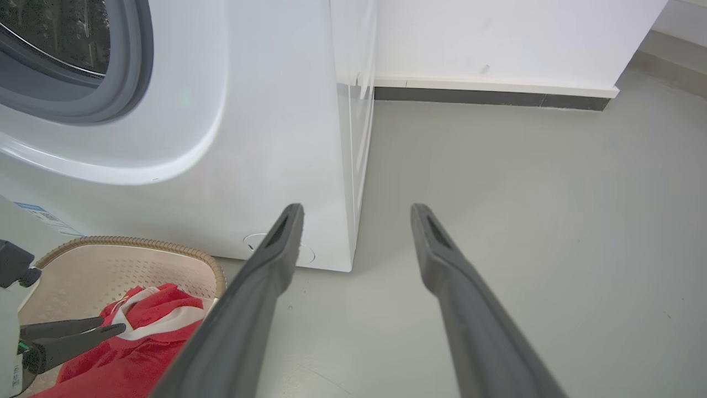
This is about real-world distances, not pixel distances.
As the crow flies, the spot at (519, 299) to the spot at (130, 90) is 61 cm.
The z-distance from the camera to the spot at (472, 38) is 69 cm.
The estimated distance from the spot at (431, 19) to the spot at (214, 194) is 67 cm.
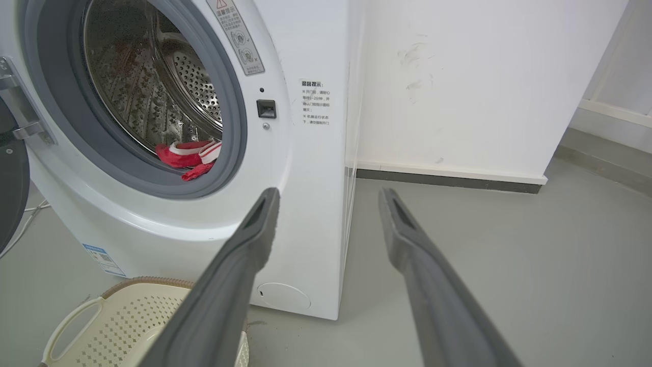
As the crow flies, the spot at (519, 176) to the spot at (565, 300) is 44 cm.
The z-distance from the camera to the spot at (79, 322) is 56 cm.
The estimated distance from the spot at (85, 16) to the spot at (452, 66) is 85 cm.
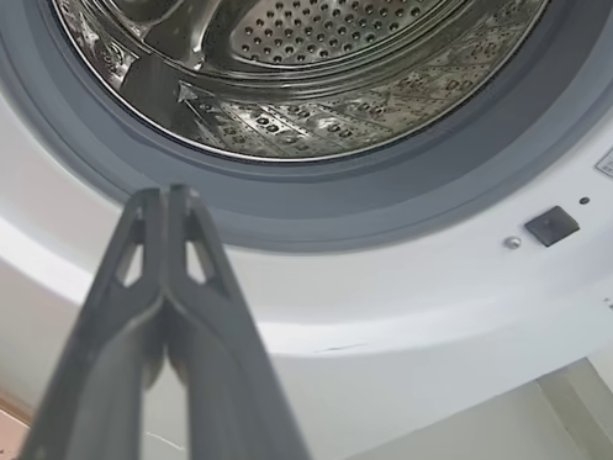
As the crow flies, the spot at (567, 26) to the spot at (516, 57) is 4 cm.
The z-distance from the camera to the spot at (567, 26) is 35 cm.
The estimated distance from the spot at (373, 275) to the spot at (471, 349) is 8 cm.
